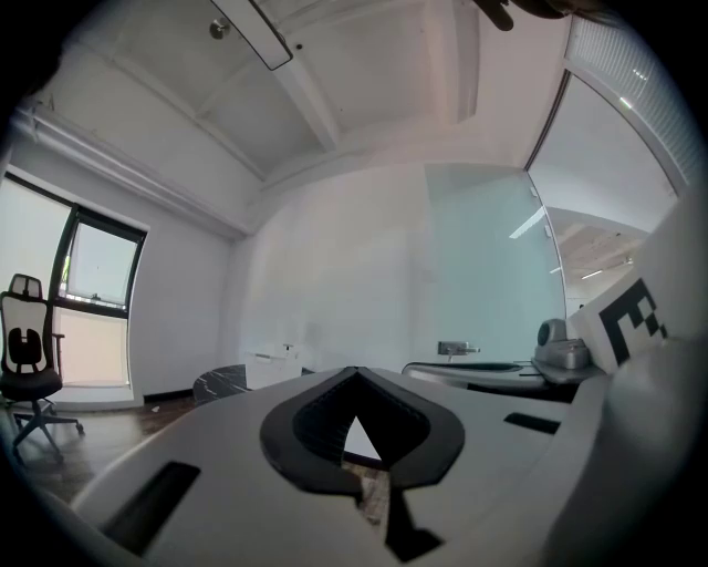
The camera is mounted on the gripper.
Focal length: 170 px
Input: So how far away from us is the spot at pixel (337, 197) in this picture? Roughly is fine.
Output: Close to 1.4m.
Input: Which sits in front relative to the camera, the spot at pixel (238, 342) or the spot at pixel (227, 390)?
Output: The spot at pixel (227, 390) is closest.
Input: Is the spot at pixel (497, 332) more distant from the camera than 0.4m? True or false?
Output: True.
